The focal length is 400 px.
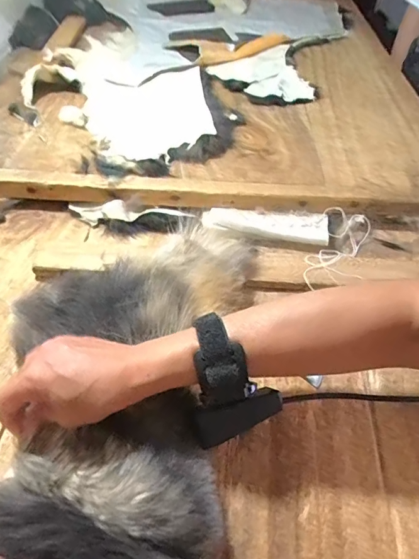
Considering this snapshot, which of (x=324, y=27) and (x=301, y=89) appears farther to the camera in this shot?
(x=324, y=27)

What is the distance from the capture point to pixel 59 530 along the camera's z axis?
10.01 inches

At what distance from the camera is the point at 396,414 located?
344mm

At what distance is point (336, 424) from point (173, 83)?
56.7cm

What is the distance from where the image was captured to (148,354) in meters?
0.290

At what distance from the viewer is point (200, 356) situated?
0.278 m

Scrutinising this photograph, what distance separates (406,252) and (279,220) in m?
0.156

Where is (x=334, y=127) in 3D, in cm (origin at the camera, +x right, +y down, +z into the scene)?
(18.8, -22.9, 59.7)

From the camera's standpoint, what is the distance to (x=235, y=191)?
482 millimetres

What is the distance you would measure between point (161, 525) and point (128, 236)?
318 mm

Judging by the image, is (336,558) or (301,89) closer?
(336,558)

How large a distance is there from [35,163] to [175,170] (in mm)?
182

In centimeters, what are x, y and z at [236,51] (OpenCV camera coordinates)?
(5.1, -43.5, 75.7)

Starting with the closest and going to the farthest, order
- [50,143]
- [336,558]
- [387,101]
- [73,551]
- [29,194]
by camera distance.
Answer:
[73,551], [336,558], [29,194], [50,143], [387,101]

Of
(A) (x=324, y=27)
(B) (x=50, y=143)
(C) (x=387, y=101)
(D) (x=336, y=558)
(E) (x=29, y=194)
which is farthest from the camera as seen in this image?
(A) (x=324, y=27)

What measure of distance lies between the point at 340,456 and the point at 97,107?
56.8 centimetres

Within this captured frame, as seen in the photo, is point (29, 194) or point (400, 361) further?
point (29, 194)

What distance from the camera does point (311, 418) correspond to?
34.2 cm

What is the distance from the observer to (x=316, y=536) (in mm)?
284

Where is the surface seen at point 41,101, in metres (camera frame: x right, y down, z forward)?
(-0.264, -0.280, 0.622)

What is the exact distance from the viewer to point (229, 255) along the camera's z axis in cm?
40.8

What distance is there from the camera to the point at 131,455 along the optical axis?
0.941 ft

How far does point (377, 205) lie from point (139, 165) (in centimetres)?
29.6
